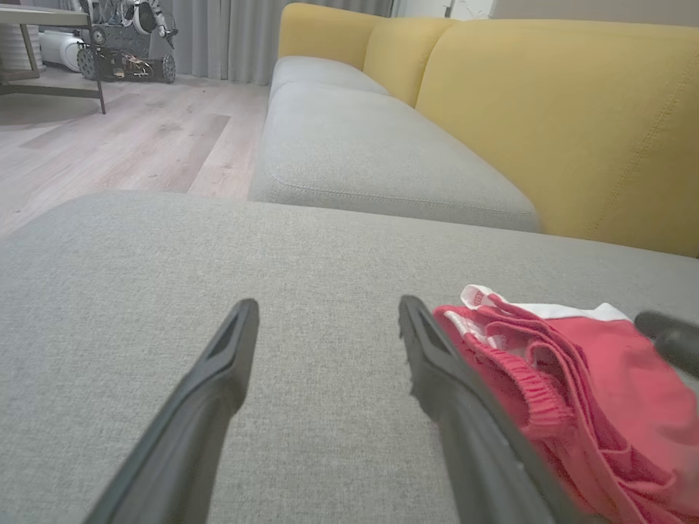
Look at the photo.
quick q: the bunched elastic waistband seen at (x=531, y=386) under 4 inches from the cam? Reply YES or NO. NO
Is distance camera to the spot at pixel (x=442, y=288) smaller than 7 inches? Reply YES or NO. NO
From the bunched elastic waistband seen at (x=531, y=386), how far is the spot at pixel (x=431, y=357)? Roughly 4.5 inches
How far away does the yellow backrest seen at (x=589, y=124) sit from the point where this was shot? Roughly 27.1 inches
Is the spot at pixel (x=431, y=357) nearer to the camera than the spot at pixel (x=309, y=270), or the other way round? The spot at pixel (x=431, y=357)
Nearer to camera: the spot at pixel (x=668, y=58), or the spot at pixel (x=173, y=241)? The spot at pixel (x=173, y=241)
